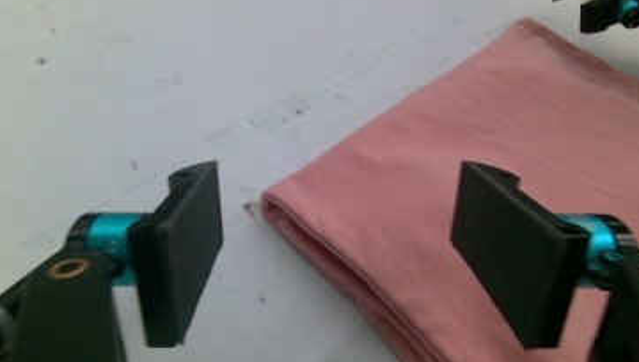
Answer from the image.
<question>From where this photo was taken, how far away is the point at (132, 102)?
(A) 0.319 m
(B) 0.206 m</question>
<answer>B</answer>
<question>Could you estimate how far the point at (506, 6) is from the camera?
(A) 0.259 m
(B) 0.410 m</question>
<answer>B</answer>
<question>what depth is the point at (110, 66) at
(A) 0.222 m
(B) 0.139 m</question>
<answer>A</answer>
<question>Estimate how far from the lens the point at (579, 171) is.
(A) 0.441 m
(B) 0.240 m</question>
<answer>B</answer>
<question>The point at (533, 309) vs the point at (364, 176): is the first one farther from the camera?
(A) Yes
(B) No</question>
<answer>B</answer>
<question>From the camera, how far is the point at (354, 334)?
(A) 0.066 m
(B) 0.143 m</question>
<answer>B</answer>
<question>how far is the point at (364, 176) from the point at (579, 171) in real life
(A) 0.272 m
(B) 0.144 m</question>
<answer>B</answer>
